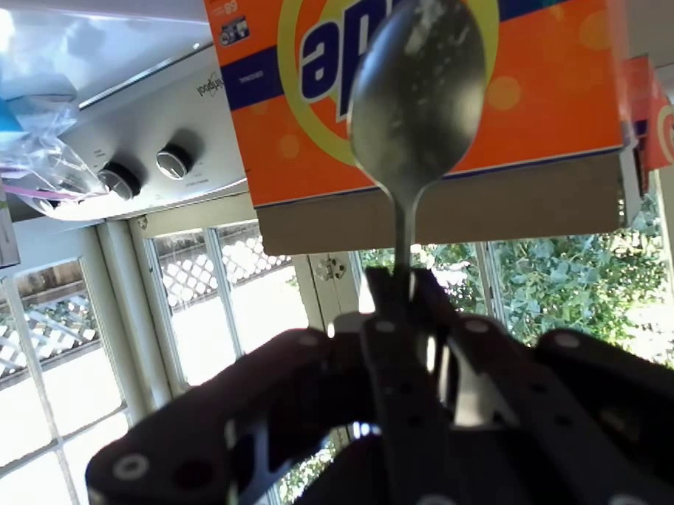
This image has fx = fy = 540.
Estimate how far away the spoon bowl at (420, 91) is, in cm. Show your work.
Real span ~ 3.6 cm
Edges: (352, 85), (472, 141)
Span in the image = sqrt((472 - 352)**2 + (141 - 85)**2) = 132 px
Depth = focal length * real span / span in the image = 540 * 3.6 / 132 = 14.7 cm
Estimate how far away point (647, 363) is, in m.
0.112
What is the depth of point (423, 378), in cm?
9.9
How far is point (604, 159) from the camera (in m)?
0.237
